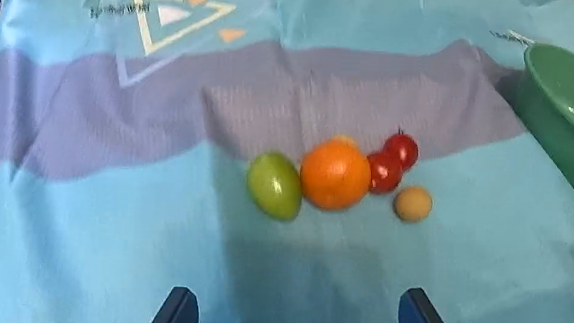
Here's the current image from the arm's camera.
Where, right or left, would the small tan fruit at (413,203) be in a top-bottom flipped copy of the picture? Format: JSON
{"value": "right"}
Tap the small tan fruit at (413,203) on its side nearest the green fruit at (272,186). Does it scoot right or left as the camera sees it? Format: JSON
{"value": "right"}
